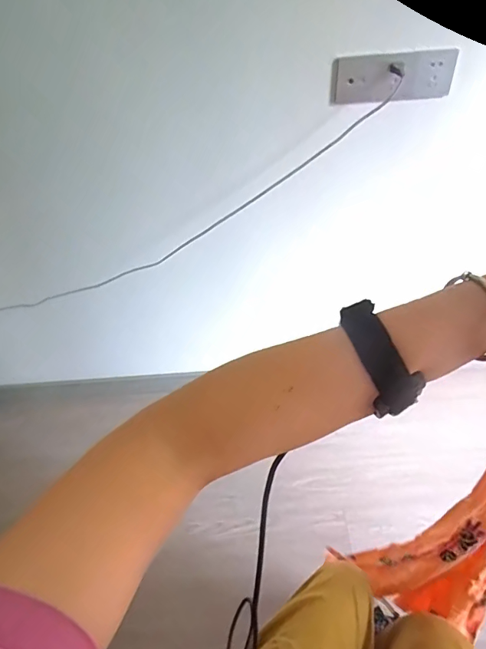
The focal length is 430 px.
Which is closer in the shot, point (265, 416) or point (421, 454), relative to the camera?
point (265, 416)

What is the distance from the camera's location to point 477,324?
0.251 m

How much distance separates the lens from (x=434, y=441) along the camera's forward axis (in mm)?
1257

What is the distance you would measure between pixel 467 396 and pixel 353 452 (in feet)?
1.199

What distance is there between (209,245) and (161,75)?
0.391 m

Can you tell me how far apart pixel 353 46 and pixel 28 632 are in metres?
1.126

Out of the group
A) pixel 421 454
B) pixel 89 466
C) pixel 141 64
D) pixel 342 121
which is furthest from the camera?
pixel 421 454

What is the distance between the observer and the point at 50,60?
1.937 ft

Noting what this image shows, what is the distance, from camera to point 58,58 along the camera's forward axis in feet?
1.970

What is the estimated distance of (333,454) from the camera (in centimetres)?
129.9

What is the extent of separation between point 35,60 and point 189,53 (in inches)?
12.78

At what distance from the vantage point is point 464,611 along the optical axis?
626mm

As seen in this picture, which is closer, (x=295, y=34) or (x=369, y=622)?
(x=369, y=622)

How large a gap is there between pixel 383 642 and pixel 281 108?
102.5cm

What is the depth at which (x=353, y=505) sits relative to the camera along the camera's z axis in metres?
1.209

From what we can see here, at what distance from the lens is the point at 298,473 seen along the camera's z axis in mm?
1296

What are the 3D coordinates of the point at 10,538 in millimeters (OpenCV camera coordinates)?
(-114, 105, 210)

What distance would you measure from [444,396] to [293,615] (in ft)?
2.888

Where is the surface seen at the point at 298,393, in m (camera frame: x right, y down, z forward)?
(0.033, 0.041, 0.252)

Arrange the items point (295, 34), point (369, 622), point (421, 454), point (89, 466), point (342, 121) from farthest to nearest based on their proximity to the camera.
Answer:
point (421, 454) → point (342, 121) → point (295, 34) → point (369, 622) → point (89, 466)

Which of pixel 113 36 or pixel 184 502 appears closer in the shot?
pixel 184 502

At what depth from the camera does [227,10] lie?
77.0cm

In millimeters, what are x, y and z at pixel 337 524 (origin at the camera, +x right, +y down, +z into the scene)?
(262, 554, 1191)
